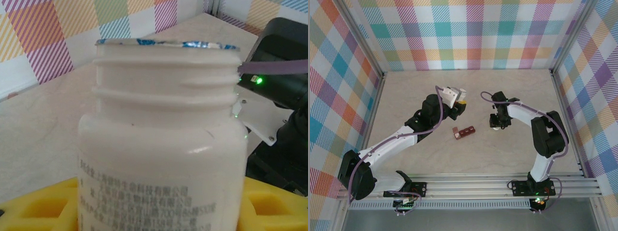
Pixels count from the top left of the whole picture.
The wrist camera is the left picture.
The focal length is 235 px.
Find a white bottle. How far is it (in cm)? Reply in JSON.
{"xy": [161, 155], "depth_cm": 4.7}
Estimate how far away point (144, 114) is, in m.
0.048
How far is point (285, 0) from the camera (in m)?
0.633
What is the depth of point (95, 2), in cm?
52.6
